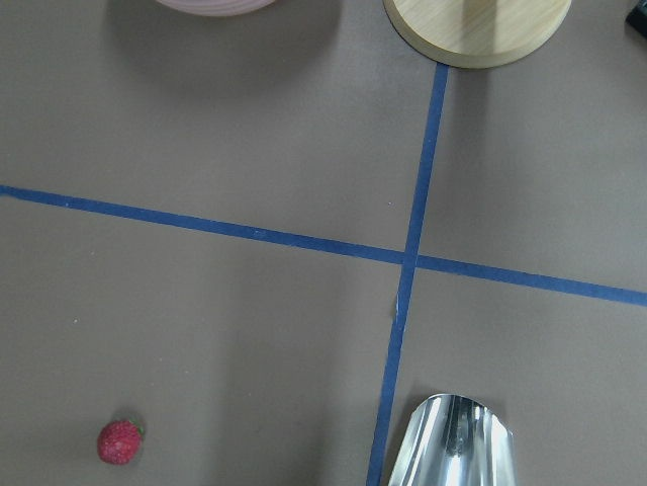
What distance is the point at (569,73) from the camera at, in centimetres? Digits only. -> 36.0
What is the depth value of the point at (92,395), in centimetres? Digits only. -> 37.4
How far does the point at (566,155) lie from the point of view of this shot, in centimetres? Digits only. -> 35.5
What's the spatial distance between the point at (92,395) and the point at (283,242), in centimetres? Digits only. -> 19.6
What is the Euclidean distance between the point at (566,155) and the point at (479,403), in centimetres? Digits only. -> 19.8
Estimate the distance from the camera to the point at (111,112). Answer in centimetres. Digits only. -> 39.3
